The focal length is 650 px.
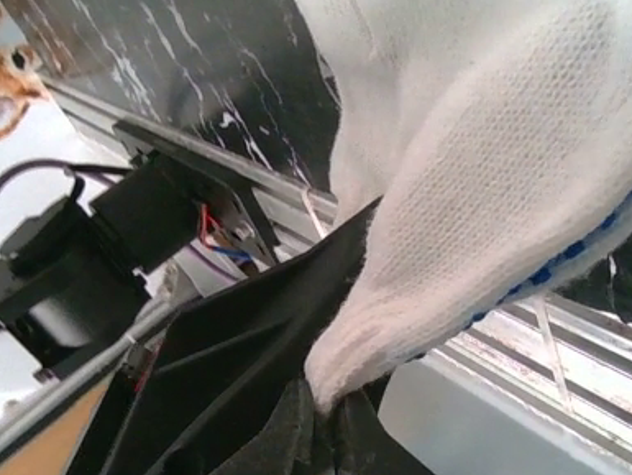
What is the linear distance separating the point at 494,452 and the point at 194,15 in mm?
256

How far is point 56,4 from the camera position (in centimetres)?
45.1

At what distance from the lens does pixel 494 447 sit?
32.3cm

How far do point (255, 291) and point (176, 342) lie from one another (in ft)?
0.094

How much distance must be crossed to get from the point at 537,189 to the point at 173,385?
0.366 ft

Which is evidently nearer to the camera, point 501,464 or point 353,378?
point 353,378

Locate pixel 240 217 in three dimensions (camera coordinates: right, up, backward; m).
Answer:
(-0.045, 0.011, -0.395)

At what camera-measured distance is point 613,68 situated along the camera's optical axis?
0.099 metres

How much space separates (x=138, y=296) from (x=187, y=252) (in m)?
0.200

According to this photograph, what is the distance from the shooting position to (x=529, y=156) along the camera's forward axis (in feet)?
0.357

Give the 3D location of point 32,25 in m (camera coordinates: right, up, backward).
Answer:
(-0.232, 0.172, -0.554)

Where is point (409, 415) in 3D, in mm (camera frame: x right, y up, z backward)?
(61, -115, -406)

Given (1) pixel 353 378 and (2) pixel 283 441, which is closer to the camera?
(2) pixel 283 441

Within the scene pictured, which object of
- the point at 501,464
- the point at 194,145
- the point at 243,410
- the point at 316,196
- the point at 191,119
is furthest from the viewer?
the point at 194,145

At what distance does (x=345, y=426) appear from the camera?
0.344 feet

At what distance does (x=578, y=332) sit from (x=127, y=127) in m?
0.393

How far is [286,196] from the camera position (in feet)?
1.110

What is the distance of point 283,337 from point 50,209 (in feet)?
1.019

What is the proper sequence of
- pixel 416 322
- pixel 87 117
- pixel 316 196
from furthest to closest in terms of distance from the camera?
1. pixel 87 117
2. pixel 316 196
3. pixel 416 322

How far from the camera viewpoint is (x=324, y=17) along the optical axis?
0.175 metres

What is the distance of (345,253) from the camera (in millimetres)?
157

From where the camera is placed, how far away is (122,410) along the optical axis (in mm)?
189

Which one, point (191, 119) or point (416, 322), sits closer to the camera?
point (416, 322)
